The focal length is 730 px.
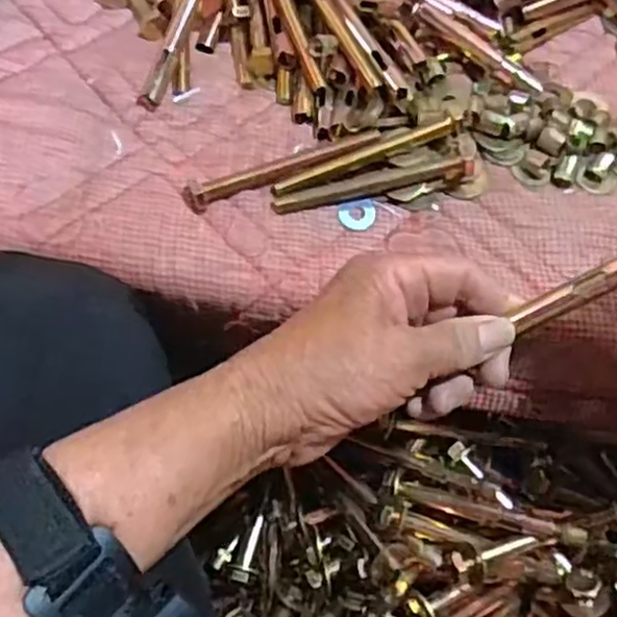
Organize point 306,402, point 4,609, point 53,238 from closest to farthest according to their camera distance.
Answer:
point 4,609
point 306,402
point 53,238

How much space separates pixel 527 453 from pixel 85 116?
0.336 metres

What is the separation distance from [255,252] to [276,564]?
0.715ft

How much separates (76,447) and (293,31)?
26.5 cm

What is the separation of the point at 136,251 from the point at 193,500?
0.473 ft

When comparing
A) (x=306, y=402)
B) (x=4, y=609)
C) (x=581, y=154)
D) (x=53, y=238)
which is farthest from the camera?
(x=581, y=154)

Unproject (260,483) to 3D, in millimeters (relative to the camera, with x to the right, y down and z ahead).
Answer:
(-33, 120, 502)

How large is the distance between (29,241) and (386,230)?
181 mm

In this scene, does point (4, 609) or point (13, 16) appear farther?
point (13, 16)

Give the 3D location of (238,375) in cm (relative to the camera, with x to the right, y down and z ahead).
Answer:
(-2.8, 2.7, 28.7)

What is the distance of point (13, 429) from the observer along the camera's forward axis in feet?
0.904

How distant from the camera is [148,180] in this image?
38.5 cm

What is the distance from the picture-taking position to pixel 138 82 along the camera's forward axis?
1.384 feet

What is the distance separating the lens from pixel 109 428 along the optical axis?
0.889 feet

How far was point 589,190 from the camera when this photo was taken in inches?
15.85

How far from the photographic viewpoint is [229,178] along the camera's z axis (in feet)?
1.254

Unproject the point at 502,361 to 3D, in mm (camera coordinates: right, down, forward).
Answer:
(87, 24, 327)

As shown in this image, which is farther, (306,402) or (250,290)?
(250,290)

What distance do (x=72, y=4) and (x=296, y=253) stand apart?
225 millimetres

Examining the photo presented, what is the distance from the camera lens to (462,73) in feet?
1.383

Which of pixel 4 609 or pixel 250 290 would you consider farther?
pixel 250 290

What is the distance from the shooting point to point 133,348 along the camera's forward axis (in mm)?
340

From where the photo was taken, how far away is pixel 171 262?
36.5 centimetres
